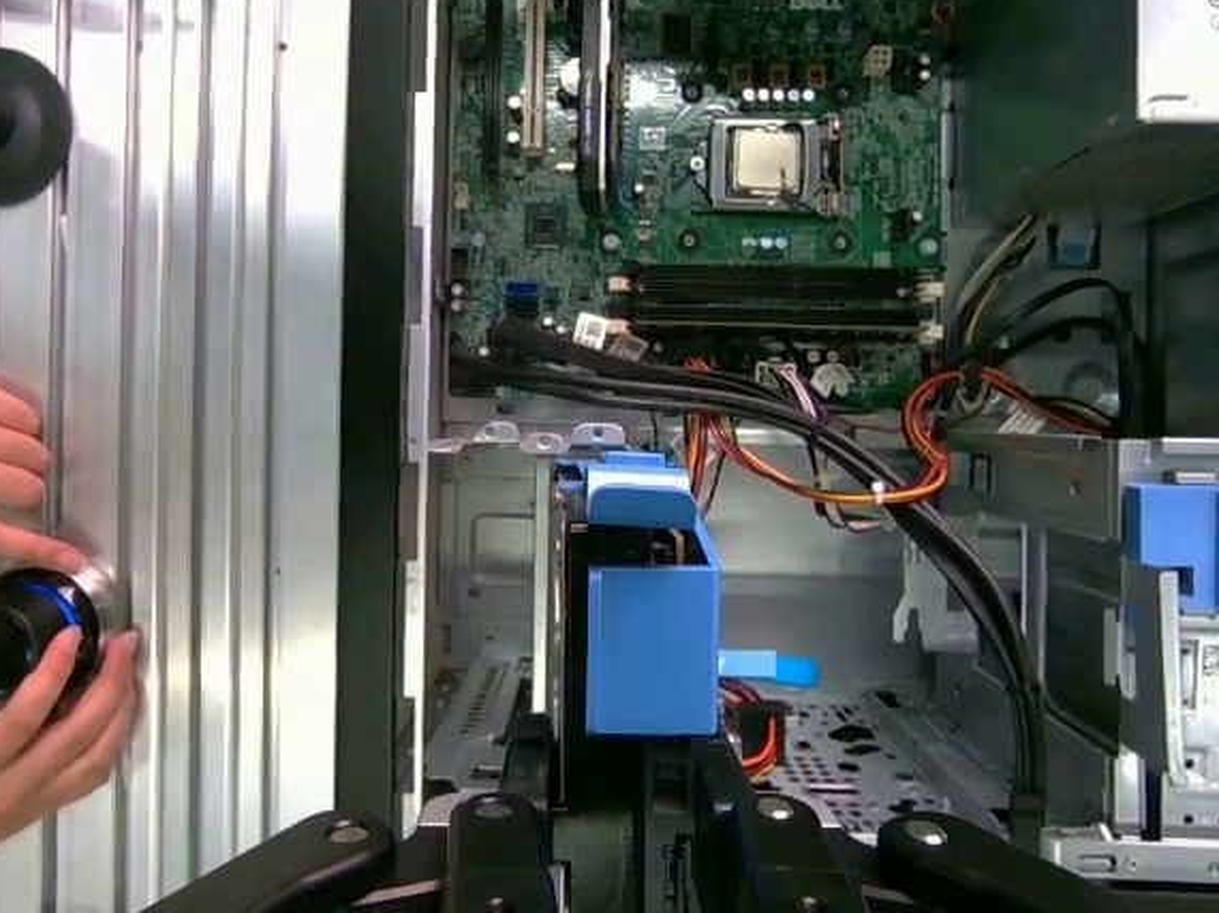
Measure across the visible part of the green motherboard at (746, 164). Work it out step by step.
Physical span ~ 24.2 cm
Edge pixels: (454, 145), (940, 177)
Span in the image = sqrt((940 - 454)**2 + (177 - 145)**2) = 487 px
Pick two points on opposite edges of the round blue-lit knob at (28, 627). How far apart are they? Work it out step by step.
Physical span ~ 5.3 cm
Edge pixels: (28, 569), (28, 672)
Span in the image = 672 - 569 = 103 px
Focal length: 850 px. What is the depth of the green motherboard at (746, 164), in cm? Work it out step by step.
Depth = focal length * physical span / span in the image = 850 * 24.2 / 487 = 42.2 cm
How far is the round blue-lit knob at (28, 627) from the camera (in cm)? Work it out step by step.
Depth = focal length * physical span / span in the image = 850 * 5.3 / 103 = 43.7 cm
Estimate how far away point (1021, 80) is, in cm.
35.5
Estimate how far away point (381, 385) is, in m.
0.267
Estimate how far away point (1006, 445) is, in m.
0.342
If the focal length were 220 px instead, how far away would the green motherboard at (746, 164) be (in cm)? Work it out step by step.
Depth = focal length * physical span / span in the image = 220 * 24.2 / 487 = 10.9 cm
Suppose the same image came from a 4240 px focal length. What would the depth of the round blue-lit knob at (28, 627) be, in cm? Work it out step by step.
Depth = focal length * physical span / span in the image = 4240 * 5.3 / 103 = 218.2 cm
